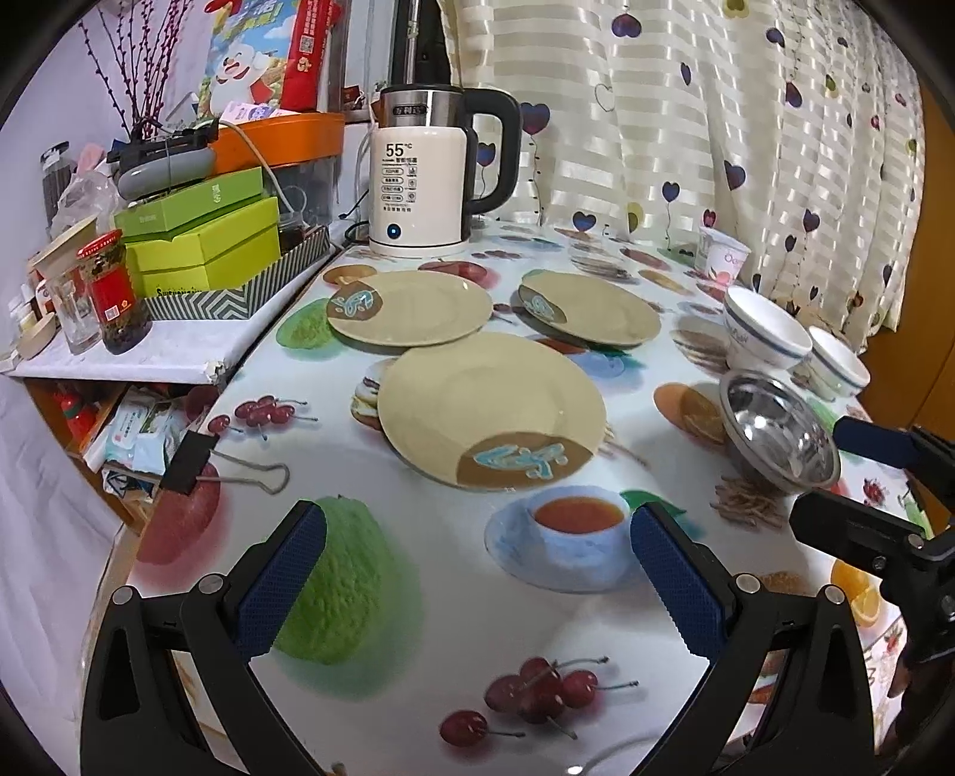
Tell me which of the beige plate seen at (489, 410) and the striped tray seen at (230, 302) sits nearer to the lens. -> the beige plate
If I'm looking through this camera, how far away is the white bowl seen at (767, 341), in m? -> 0.252 metres
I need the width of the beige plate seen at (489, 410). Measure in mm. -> 149 millimetres
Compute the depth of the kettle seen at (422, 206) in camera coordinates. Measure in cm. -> 41.2 centimetres
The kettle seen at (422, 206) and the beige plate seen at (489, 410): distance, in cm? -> 31.2 centimetres
